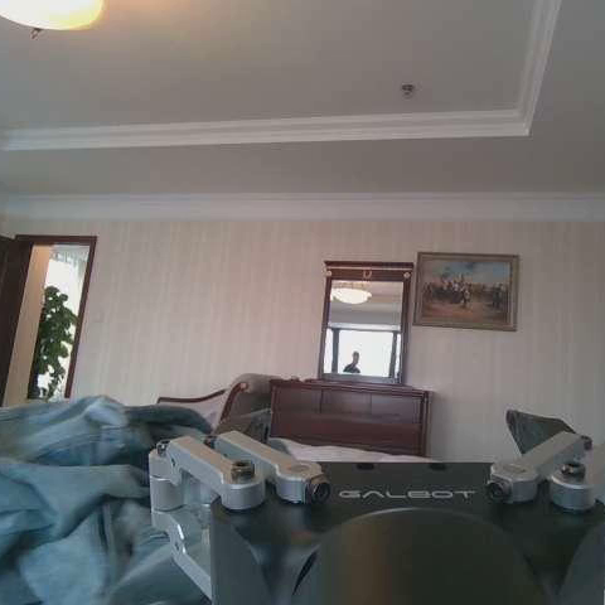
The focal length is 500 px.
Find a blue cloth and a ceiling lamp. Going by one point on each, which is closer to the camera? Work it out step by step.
Blue cloth: pixel (62, 535), depth ≈ 57.7 cm
Ceiling lamp: pixel (351, 295), depth ≈ 408.5 cm
Depths: 57.7 < 408.5
Closer: blue cloth
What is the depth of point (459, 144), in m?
3.255
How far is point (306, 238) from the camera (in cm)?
427.5
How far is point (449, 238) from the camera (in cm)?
404.4
